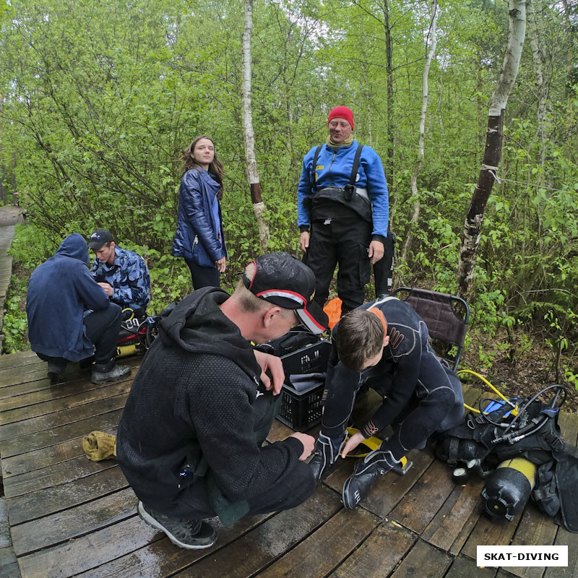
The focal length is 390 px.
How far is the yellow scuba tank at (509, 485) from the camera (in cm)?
193.7
